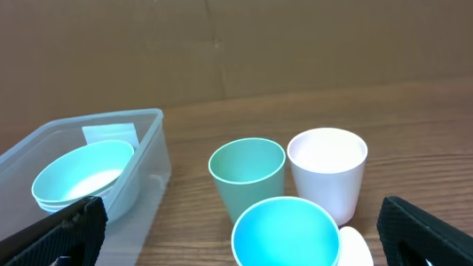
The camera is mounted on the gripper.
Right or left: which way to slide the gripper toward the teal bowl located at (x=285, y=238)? right
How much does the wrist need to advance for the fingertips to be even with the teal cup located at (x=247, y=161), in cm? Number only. 20.4
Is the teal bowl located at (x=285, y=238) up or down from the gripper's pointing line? down
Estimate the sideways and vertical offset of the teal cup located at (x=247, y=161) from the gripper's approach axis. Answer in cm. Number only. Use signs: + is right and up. (0.9, -12.3)
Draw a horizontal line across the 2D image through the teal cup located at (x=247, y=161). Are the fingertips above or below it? below
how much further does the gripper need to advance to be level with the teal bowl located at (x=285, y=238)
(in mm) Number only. 103
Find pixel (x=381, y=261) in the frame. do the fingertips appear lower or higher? higher
